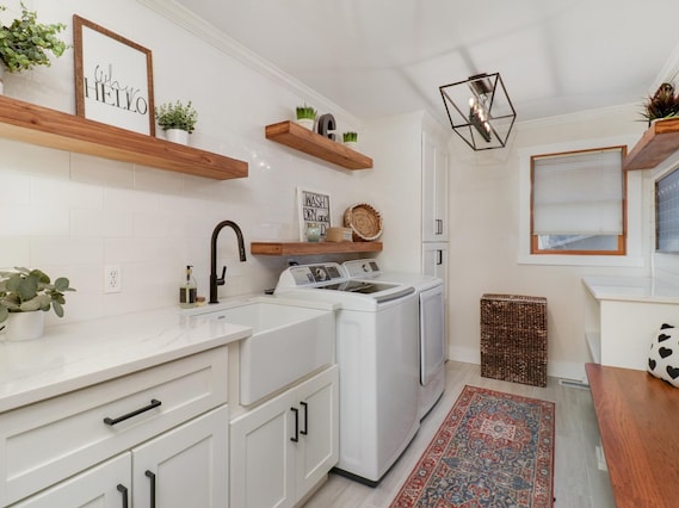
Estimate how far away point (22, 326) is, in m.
1.188
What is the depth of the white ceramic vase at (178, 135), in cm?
171.3
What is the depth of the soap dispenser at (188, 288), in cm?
180.2
